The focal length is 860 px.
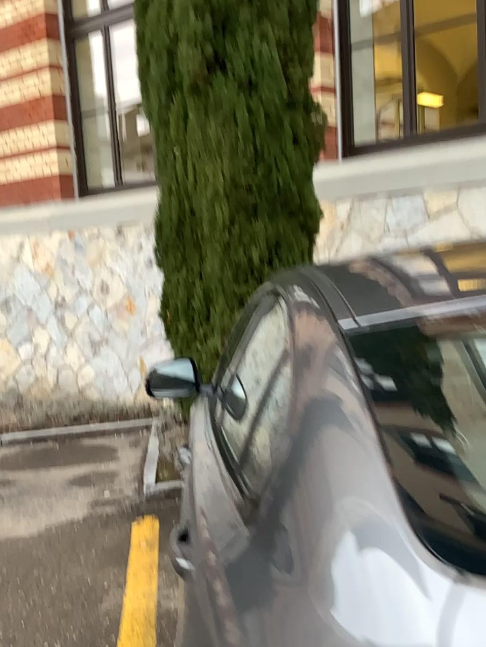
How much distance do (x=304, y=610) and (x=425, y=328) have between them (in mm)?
529

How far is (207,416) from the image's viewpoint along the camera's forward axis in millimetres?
2012

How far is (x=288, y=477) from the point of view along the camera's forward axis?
1182mm

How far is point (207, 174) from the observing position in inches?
198

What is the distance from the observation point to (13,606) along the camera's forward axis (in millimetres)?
3584

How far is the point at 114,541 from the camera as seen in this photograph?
14.1ft

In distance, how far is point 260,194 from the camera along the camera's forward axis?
4985 mm

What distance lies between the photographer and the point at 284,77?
194 inches

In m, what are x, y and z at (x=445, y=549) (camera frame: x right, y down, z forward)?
(0.20, 0.23, 0.85)

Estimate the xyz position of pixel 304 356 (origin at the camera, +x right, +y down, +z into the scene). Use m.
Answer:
(0.11, 0.06, 1.47)

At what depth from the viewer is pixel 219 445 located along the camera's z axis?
174cm

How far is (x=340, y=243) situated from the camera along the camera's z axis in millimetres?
1834

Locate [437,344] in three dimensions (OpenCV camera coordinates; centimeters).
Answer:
(29, 3, 126)
